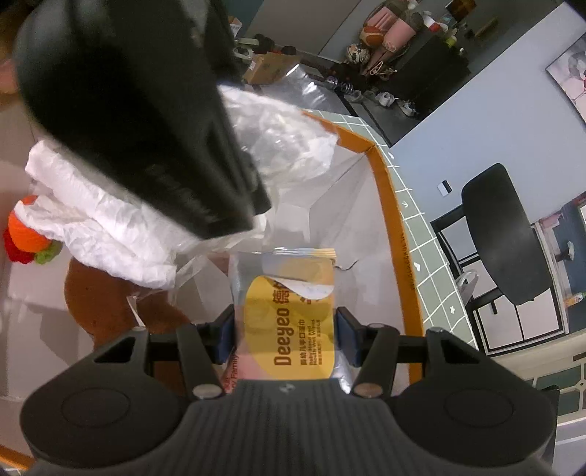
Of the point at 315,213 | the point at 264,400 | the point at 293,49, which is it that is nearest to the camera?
the point at 264,400

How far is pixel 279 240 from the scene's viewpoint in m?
0.27

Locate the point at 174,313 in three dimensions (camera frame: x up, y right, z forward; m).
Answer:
(-0.041, -0.073, 0.160)

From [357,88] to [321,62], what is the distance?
1.305 feet

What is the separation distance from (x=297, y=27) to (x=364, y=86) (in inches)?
31.99

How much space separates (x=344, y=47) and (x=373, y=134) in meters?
2.21

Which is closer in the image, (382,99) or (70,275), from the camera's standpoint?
(70,275)

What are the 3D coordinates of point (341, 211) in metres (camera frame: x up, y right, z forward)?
(0.032, 0.045, 0.232)

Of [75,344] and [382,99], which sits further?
[382,99]

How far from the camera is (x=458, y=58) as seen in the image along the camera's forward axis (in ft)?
6.52

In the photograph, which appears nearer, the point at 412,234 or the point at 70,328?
the point at 70,328

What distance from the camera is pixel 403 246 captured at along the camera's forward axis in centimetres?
17.3

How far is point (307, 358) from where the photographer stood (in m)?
0.11

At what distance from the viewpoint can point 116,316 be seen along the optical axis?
13.9cm

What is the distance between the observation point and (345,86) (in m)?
1.96

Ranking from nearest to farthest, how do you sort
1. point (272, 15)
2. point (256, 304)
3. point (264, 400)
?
point (264, 400)
point (256, 304)
point (272, 15)

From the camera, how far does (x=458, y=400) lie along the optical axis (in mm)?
48

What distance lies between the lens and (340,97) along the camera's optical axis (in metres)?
1.98

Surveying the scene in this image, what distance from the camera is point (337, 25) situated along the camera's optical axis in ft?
5.50

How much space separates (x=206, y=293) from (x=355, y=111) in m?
2.20

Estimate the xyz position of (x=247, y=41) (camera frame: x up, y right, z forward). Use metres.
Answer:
(1.331, -0.268, 1.387)

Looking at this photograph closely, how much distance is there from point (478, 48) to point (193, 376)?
3.98m

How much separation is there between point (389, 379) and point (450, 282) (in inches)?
15.85
